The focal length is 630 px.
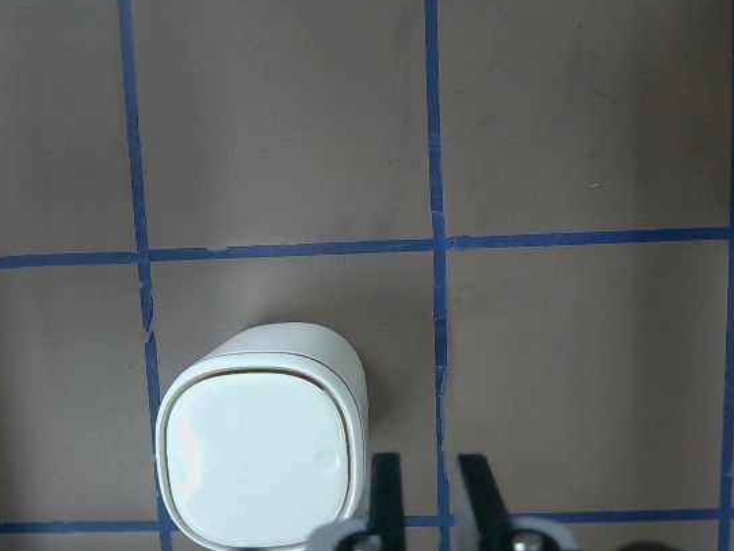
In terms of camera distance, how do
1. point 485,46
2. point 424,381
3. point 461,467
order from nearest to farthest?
point 461,467 → point 485,46 → point 424,381

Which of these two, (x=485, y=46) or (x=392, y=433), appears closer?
(x=485, y=46)

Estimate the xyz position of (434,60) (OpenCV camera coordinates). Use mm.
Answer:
(52, -168, 483)

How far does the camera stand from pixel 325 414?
1.279ft

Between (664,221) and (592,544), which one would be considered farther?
(592,544)

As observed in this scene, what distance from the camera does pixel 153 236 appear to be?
1.700 ft

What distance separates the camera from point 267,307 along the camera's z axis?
20.59 inches

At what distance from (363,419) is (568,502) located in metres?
0.215

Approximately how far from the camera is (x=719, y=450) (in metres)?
0.517

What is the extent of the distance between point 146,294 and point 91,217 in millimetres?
77

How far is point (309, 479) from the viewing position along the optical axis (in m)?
0.396

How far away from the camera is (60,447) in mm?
554

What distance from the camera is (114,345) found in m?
0.535

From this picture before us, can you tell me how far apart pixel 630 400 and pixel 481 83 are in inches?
11.29

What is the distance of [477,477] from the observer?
0.458 ft

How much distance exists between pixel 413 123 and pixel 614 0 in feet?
0.584

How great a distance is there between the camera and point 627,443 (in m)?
0.522

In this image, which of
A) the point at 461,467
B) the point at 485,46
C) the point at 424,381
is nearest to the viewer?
the point at 461,467

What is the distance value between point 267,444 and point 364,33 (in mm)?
313

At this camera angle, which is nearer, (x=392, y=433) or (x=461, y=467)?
(x=461, y=467)

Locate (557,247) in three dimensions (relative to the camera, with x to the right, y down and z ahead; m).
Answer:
(0.154, -0.023, 0.500)

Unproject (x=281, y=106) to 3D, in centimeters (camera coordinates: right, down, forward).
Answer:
(-6.8, -13.4, 49.6)

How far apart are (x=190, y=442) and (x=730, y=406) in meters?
0.427
